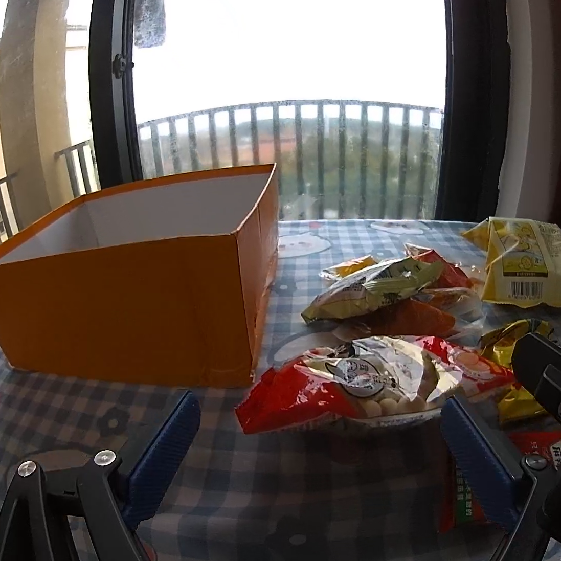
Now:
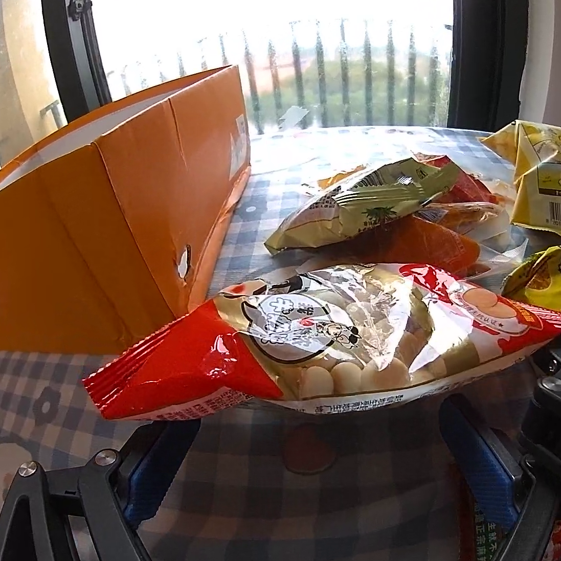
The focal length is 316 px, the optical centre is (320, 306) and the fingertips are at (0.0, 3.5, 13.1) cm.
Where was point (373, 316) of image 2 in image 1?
[402, 371]
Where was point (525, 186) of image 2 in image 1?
[493, 271]
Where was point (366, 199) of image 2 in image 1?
[383, 287]
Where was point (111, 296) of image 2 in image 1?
[208, 343]
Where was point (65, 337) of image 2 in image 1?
[134, 371]
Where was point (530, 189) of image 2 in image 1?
[496, 274]
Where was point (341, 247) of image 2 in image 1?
[360, 319]
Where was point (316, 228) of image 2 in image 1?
[346, 305]
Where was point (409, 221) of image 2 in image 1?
[408, 302]
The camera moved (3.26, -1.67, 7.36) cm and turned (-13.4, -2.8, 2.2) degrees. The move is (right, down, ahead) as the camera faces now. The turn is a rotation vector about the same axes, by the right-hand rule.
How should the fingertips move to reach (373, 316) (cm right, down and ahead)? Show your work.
Same point in image 1: (402, 371)
Lens distortion: too large to triangulate
Depth ~ 9.5 cm
Right of the camera = (x - centre x) * depth / focal length = (373 - 320) * 9.5 / 316 = 1.6 cm
Down from the camera = (y - centre y) * depth / focal length = (316 - 306) * 9.5 / 316 = 0.3 cm
From the fingertips = (right, down, depth) - fingertips = (1.6, 0.3, 9.5) - (0.0, 3.5, 13.1) = (1.6, -3.2, -3.6) cm
Would the fingertips close on that exact spot? no
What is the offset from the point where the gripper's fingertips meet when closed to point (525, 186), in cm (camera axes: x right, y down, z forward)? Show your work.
Same point in image 1: (493, 271)
Lens distortion: too large to triangulate
Depth ~ 19.1 cm
Right of the camera ~ 15.7 cm
Down from the camera ~ -9.2 cm
From the fingertips = (right, down, depth) - fingertips = (15.7, -9.2, 19.1) - (0.0, 3.5, 13.1) = (15.7, -12.7, 6.0) cm
Would the fingertips close on that exact spot? no
